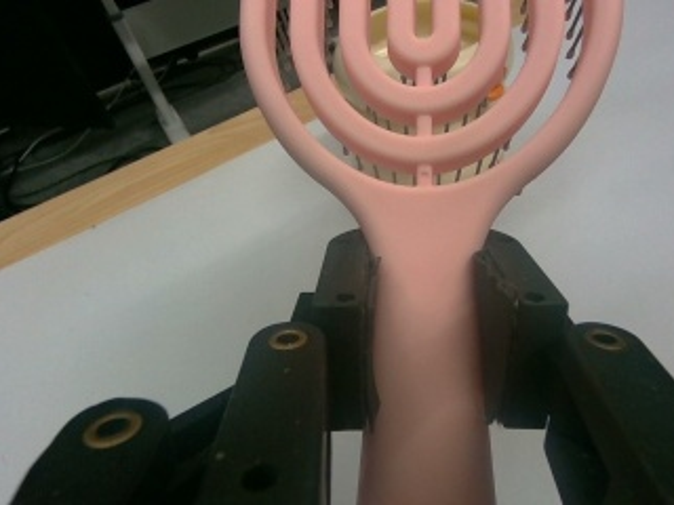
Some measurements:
By my estimate, the surface at (224, 41) is 2021 millimetres from the camera.
Along the camera's viewing axis, the surface at (274, 221) is 314 millimetres out.
Straight-line distance, the surface at (186, 325) to the surface at (26, 354): 95 millimetres.
The real-world distance between the surface at (245, 287) and the surface at (274, 221) is approximately 55 millimetres.
The surface at (74, 74) and the surface at (643, 215) differ in depth, and the closer of them is the surface at (643, 215).
Seen from the camera, the surface at (245, 287) lies at a depth of 280 millimetres.
By my estimate, the surface at (26, 354) is 278 millimetres from the camera.
The estimated depth of the surface at (186, 325) from the camera is 270 millimetres.
